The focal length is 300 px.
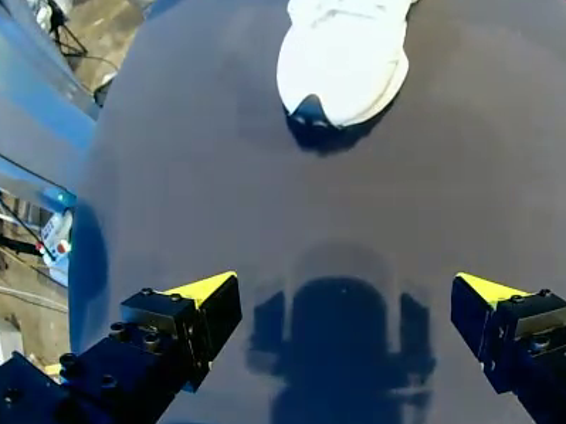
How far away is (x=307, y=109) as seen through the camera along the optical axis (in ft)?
0.639

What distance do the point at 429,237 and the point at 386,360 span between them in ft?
0.327

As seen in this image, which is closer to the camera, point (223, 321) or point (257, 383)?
point (223, 321)

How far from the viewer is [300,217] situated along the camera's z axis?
0.227 meters

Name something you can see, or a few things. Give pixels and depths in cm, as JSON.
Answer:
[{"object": "sneaker", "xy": [349, 20], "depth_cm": 17.7}]

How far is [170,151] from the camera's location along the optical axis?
0.266m

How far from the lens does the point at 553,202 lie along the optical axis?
182 mm

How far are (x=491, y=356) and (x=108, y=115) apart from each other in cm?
38.6

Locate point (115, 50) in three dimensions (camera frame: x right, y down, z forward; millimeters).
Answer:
(-1125, -934, 1473)

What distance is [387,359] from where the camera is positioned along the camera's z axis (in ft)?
0.631

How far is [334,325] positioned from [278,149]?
145mm

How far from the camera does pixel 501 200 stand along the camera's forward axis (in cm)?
19.5

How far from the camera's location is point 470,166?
20.6cm

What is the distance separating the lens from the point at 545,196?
0.185 metres

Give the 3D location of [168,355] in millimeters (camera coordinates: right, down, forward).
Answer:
(-31, 36, 66)

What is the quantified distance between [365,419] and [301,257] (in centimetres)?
14.0

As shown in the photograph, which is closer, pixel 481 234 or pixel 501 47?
pixel 481 234
